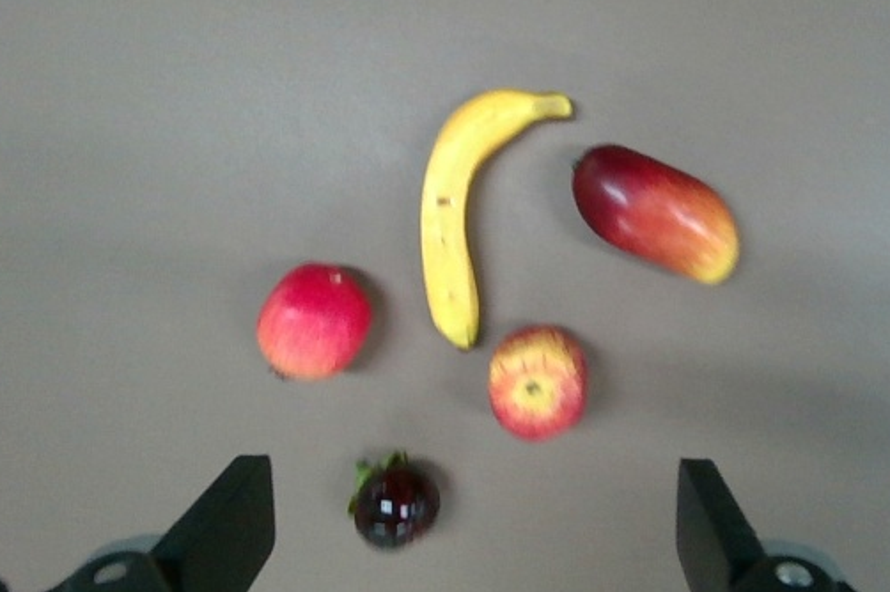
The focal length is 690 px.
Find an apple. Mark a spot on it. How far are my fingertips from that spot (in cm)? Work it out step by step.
Where the fingertips would meet: pixel (474, 494), depth ≈ 16.4 cm
Apple: pixel (538, 383), depth ≈ 44.3 cm
Forward = object depth - fingertip depth = 44.3 - 16.4 = 27.9 cm
Right of the fingertips ≈ 2.3 cm
Down from the fingertips ≈ 3.4 cm
Total distance = √(forward² + right² + down²) = √(27.9² + 2.3² + 3.4²) = 28.2 cm
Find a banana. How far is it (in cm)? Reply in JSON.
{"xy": [449, 218], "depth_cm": 47.3}
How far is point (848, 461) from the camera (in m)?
0.484
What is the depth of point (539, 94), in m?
0.478
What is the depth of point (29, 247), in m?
0.546
